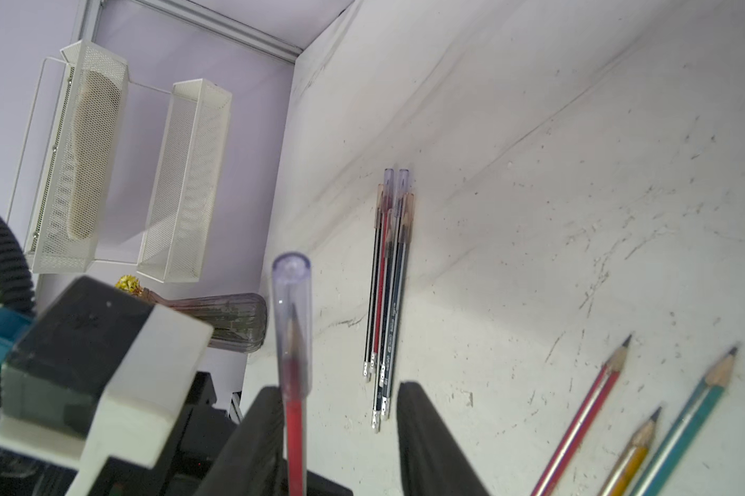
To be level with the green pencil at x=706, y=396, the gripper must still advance 0.04 m.
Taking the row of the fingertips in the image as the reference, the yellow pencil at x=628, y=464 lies below it.
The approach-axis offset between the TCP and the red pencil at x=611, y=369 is 0.07 m.
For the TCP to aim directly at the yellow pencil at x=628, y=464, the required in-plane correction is 0.14 m to the right and 0.09 m down.
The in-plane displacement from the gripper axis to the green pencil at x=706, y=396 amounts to 0.16 m to the right and 0.05 m down.
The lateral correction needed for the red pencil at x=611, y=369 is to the right.
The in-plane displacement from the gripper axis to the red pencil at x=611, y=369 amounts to 0.14 m to the right and 0.07 m down.
